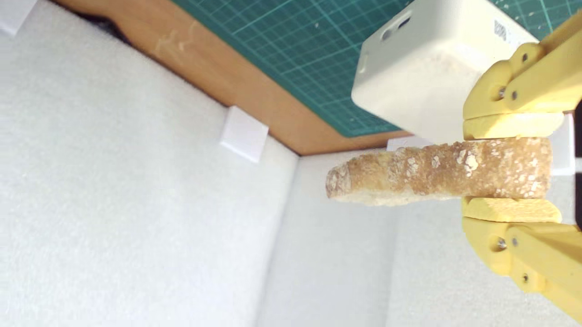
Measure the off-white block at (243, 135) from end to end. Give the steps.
Actual size ≈ 6.9 cm
Endpoints: (234, 152), (253, 117)
Size in pixels = sqrt((253 - 234)^2 + (152 - 117)^2) = 40 px
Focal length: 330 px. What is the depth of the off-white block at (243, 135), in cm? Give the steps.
Distance = focal length * actual size / size in pixels = 330 * 6.9 / 40 = 56.9 cm
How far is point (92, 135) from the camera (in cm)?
41.9
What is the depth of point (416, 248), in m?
0.436
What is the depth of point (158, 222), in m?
0.469
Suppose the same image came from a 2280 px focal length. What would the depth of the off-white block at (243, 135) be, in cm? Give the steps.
Distance = focal length * actual size / size in pixels = 2280 * 6.9 / 40 = 393.3 cm
